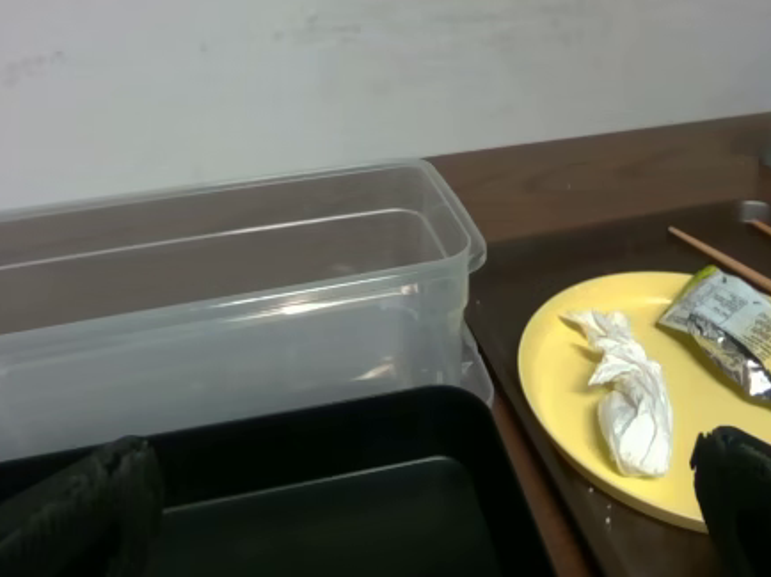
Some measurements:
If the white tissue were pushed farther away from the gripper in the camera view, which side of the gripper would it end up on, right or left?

Right

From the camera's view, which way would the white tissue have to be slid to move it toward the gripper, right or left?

Left

